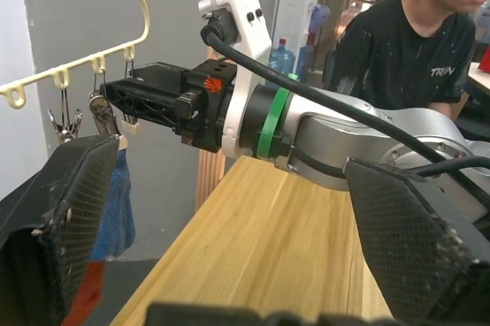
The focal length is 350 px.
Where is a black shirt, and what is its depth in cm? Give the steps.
Location: (390, 67)
Edges: (341, 40), (467, 73)
Size in pixels = √((467 − 341)² + (73 − 40)²) = 130 px
Real size ≈ 38.4 cm
Depth = focal length × real size / size in pixels = 350 × 38.4 / 130 = 103.4 cm
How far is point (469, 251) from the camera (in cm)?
6.1
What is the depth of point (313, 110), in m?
0.230
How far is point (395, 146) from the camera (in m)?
0.213
